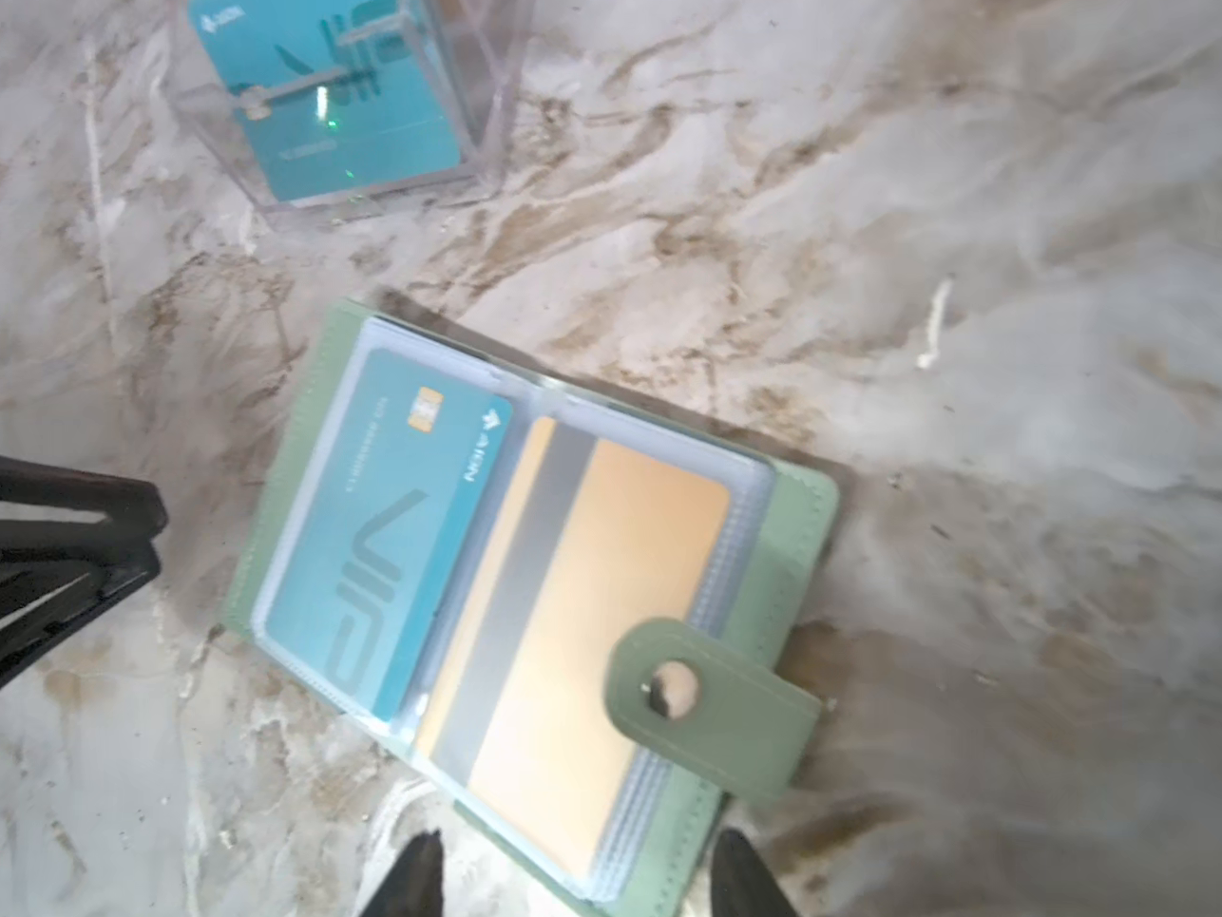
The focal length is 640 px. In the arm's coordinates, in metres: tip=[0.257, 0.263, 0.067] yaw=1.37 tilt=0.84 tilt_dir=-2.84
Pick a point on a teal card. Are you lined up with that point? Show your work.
Teal card: pixel (422, 427)
Where the gripper would land if lowered straight down: (678, 806)
Gap right in the image ≈ -0.066 m
Gap up in the image ≈ 0.088 m
Image right, in the arm's axes = (cos(yaw), sin(yaw)) = (cos(1.37), sin(1.37)) = (0.199, 0.980)
Image up, in the arm's axes = (-sin(yaw), cos(yaw)) = (-0.980, 0.199)
Move = gap right × image right + gap up × image up = -0.066 × (0.199, 0.980) + 0.088 × (-0.980, 0.199) = (-0.099, -0.047) m
New position = tip + move = (0.257, 0.263) + (-0.099, -0.047) = (0.158, 0.216) m
Distance to move = √((-0.099)² + (-0.047)²) = 0.110 m
Lined up (within 0.02 m)? 0.110 ≥ 0.02, so no
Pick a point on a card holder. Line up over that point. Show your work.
Card holder: pixel (764, 577)
Where the gripper would land if lowered straight down: (678, 806)
Gap right in the image ≈ 0.022 m
Gap up in the image ≈ 0.044 m
Image right, in the arm's axes = (cos(yaw), sin(yaw)) = (cos(1.37), sin(1.37)) = (0.199, 0.980)
Image up, in the arm's axes = (-sin(yaw), cos(yaw)) = (-0.980, 0.199)
Move = gap right × image right + gap up × image up = 0.022 × (0.199, 0.980) + 0.044 × (-0.980, 0.199) = (-0.039, 0.030) m
New position = tip + move = (0.257, 0.263) + (-0.039, 0.030) = (0.218, 0.293) m
Distance to move = √((-0.039)² + 0.030²) = 0.049 m
Lined up before moving (within 0.02 m)? 0.049 ≥ 0.02, so no
